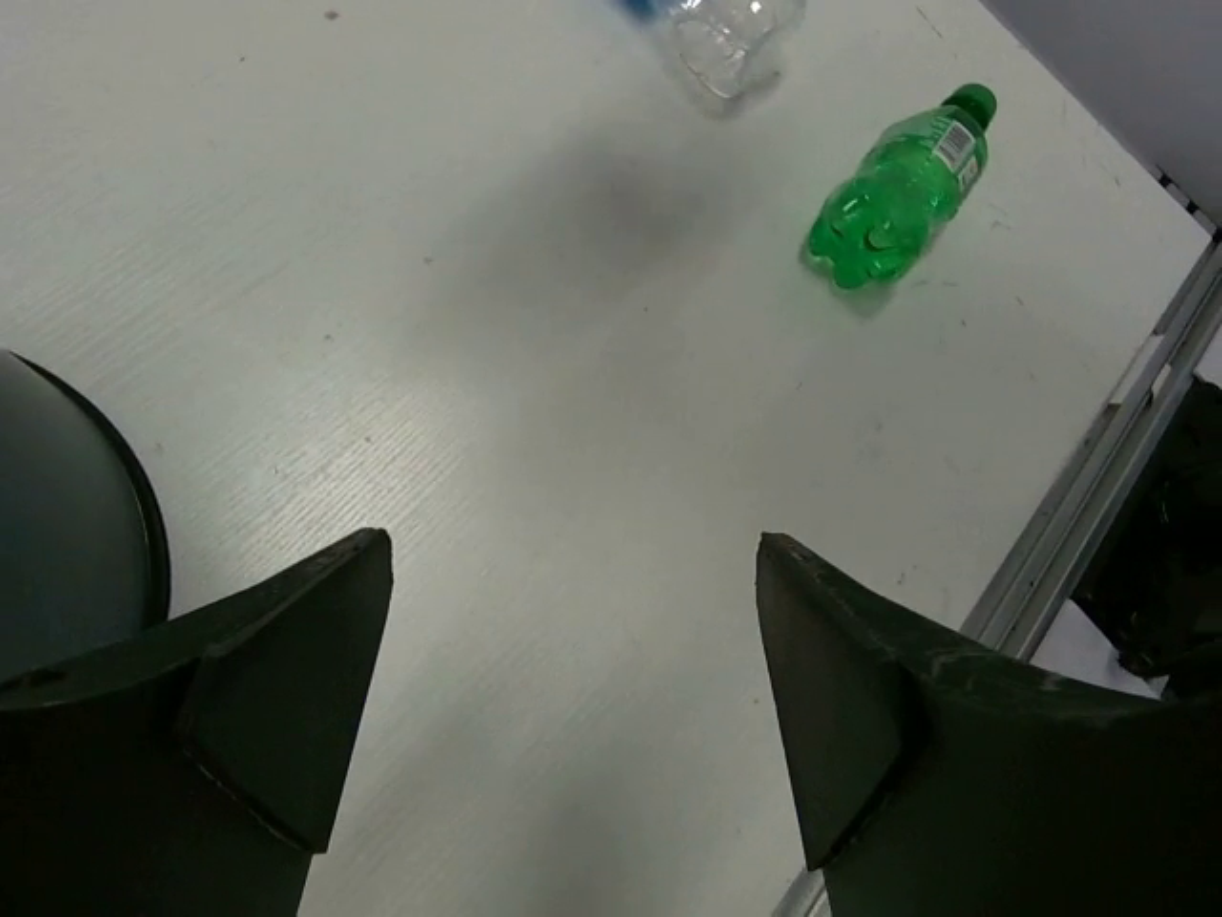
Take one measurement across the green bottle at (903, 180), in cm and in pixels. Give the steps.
Physical size ≈ 6.0 cm
Opposite edges: (869, 151), (950, 221)
Size in pixels = √((950 − 869)² + (221 − 151)²) = 107 px
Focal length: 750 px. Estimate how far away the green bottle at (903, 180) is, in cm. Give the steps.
Depth = focal length × physical size / size in pixels = 750 × 6.0 / 107 = 42.1 cm
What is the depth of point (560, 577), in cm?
36.0
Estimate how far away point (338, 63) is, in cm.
39.6
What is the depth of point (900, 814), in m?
0.078
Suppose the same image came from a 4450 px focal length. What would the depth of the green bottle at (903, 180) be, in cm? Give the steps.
Depth = focal length × physical size / size in pixels = 4450 × 6.0 / 107 = 249.5 cm
